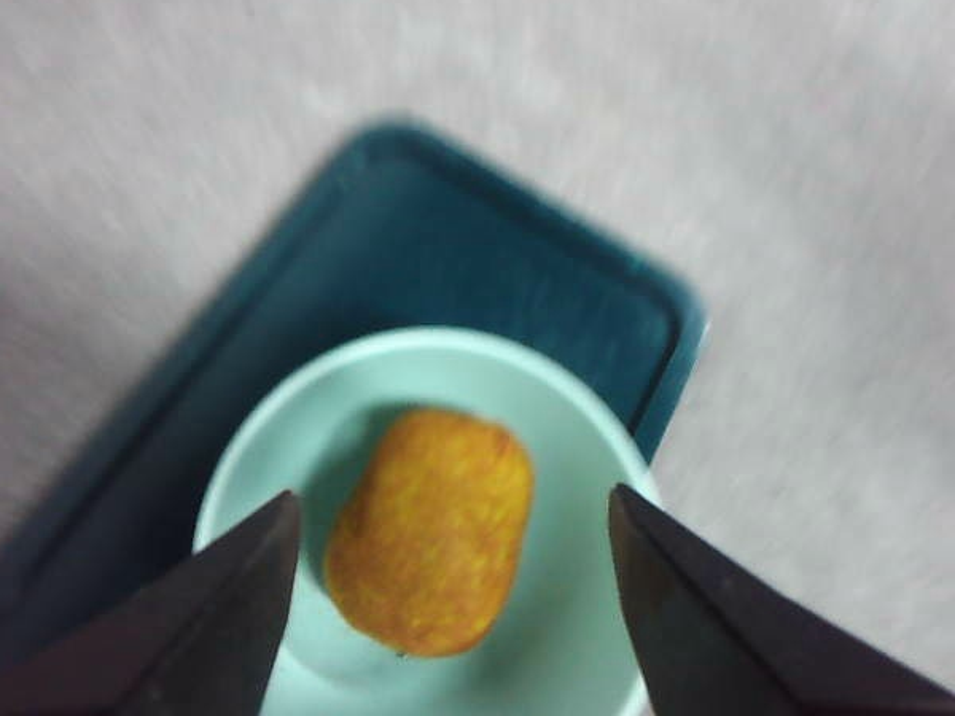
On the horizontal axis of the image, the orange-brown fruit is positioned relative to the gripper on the left.
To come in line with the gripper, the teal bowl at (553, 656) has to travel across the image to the left.
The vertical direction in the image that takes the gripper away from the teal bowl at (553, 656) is up.
